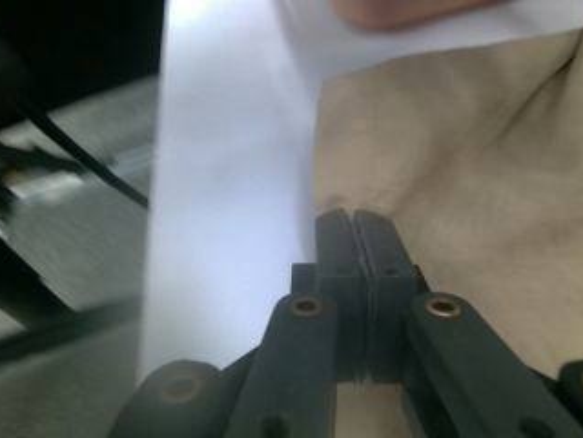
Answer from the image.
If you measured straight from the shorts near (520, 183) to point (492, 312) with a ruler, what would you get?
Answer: Straight line: 5.1 cm.
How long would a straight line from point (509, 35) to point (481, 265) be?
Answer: It comes to 13.8 cm.
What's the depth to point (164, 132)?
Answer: It's about 20.5 cm away.
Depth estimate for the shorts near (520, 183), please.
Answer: Approximately 12.4 cm.
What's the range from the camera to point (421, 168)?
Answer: I'd estimate 13.3 cm.
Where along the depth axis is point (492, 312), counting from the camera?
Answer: Maybe 9.6 cm.
